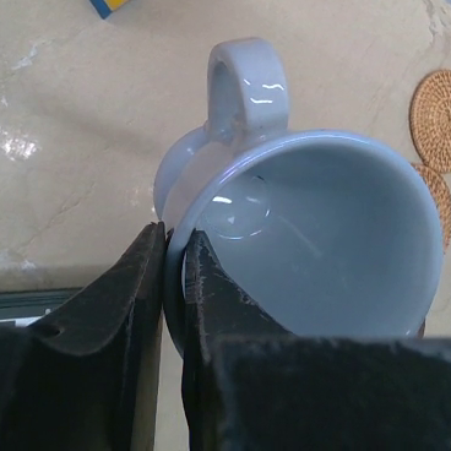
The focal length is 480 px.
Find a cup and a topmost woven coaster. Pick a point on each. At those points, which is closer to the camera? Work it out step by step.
Cup: at (319, 221), depth ≈ 17.2 cm
Topmost woven coaster: at (444, 108), depth ≈ 46.1 cm
Compare the depths: 17.2 < 46.1
Answer: cup
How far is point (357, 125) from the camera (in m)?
0.416
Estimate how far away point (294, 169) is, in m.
0.165
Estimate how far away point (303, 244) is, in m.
0.176
